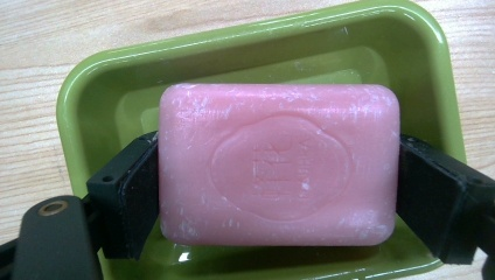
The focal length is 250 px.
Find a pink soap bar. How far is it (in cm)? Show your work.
Pixel: (279, 152)
Endpoints: (159, 164), (397, 166)
Span in pixels = √((397 - 159)² + (166 - 164)²) = 238 px
Real span ≈ 7.0 cm
Depth = focal length × real span / span in pixels = 250 × 7.0 / 238 = 7.4 cm
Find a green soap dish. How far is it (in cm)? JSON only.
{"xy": [368, 42], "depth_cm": 9.4}
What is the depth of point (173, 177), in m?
0.07
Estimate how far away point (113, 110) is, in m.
0.10
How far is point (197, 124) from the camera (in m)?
0.07
